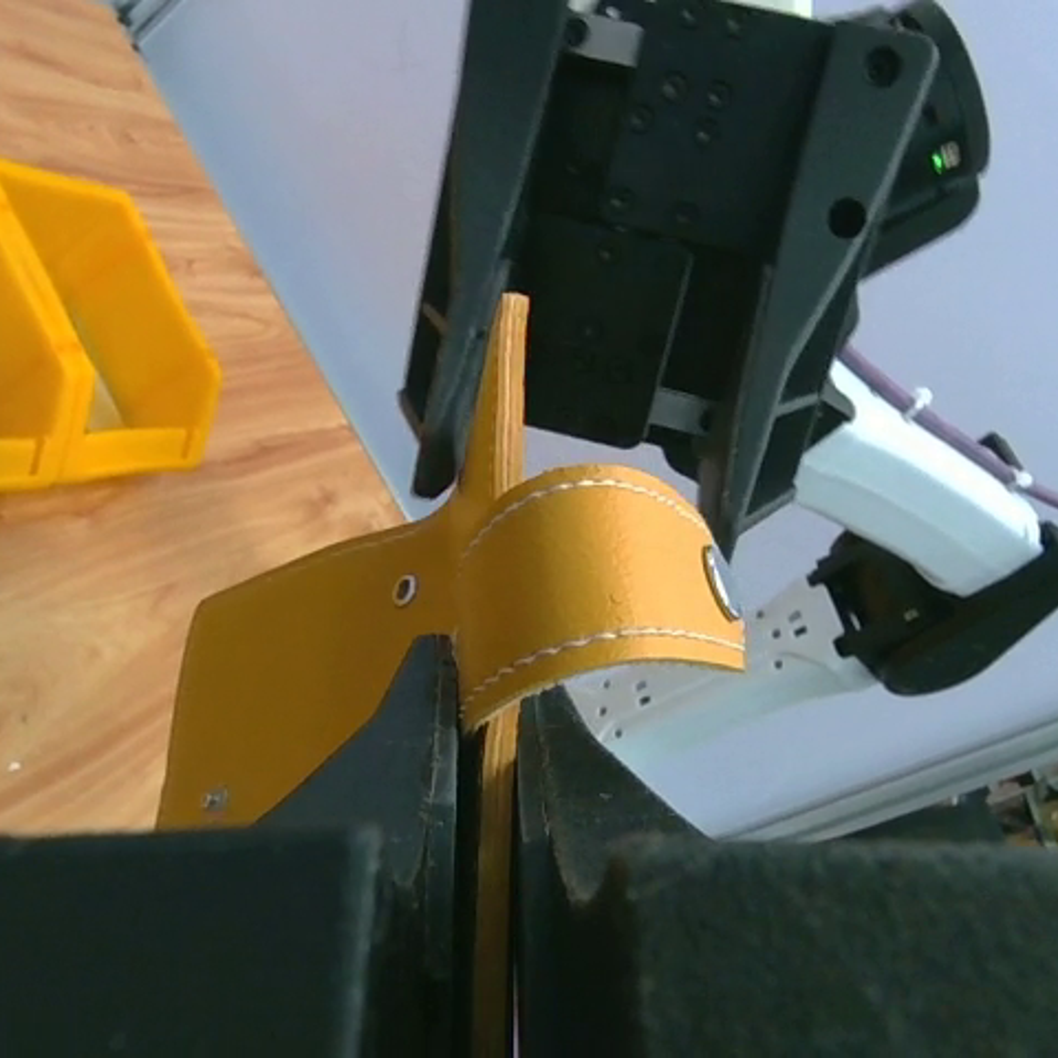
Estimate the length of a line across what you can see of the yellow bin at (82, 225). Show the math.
True size ≈ 18.4 cm
Edge pixels: (74, 178), (153, 470)
Apparent size = sqrt((153 - 74)^2 + (470 - 178)^2) = 302 px
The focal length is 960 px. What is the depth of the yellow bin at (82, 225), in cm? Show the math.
Depth = focal length * true size / apparent size = 960 * 18.4 / 302 = 58.5 cm
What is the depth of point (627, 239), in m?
0.215
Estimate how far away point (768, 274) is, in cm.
19.3
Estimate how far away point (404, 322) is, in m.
0.937
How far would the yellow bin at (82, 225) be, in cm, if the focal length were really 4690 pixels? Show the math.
Depth = focal length * true size / apparent size = 4690 * 18.4 / 302 = 285.7 cm
